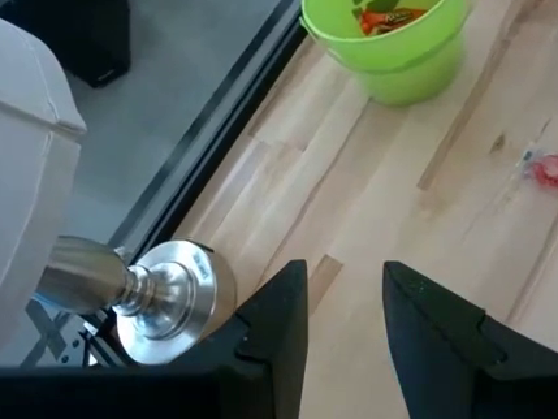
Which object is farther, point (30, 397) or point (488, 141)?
point (488, 141)

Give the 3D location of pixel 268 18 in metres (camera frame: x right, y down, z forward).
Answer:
(-0.045, -0.874, 1.926)

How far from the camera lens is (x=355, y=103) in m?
0.453

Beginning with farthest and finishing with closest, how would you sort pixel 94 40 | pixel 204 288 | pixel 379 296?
pixel 94 40, pixel 204 288, pixel 379 296

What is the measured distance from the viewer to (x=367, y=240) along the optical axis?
1.273 ft

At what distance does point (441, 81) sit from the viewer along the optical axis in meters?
0.393

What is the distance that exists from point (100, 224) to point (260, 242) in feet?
5.534

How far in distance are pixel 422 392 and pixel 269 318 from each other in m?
0.034

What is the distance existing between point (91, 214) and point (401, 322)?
210.7 centimetres

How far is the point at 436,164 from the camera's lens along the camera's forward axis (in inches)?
15.09

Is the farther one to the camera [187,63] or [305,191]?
[187,63]

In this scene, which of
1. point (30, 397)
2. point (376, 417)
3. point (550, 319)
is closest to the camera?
point (30, 397)

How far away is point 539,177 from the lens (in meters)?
0.335

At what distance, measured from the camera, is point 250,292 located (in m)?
0.428

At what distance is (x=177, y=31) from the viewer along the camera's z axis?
88.14 inches

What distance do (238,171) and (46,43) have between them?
2.006 metres

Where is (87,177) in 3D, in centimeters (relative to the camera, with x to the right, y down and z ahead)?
(-93.2, -15.6, 212.3)

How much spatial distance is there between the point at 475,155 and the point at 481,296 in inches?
5.00

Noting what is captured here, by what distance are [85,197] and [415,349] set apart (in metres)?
2.210

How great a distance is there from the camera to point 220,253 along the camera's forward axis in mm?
463

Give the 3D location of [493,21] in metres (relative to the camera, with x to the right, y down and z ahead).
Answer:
(0.218, -0.191, 0.410)

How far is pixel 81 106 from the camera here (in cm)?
239.1
